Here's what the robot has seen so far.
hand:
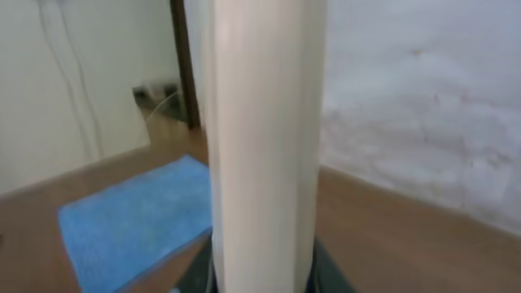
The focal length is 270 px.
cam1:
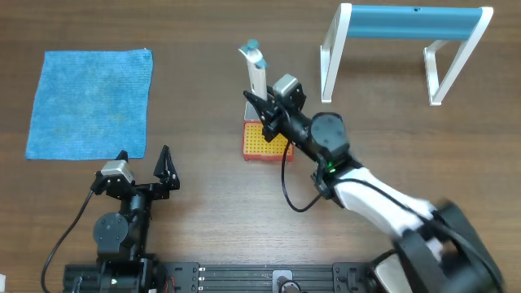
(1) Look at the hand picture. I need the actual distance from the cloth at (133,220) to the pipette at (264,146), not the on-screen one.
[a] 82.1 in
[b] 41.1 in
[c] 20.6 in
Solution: [c] 20.6 in
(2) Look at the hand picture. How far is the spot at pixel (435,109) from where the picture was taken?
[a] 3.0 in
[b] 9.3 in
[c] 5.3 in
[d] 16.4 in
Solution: [d] 16.4 in
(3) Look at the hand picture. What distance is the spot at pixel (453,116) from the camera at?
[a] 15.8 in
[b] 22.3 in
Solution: [a] 15.8 in
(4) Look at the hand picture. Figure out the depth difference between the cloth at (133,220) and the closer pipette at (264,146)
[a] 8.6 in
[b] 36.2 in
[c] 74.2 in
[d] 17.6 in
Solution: [d] 17.6 in
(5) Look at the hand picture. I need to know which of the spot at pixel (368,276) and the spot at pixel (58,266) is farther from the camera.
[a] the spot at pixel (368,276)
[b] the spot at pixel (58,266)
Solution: [b] the spot at pixel (58,266)
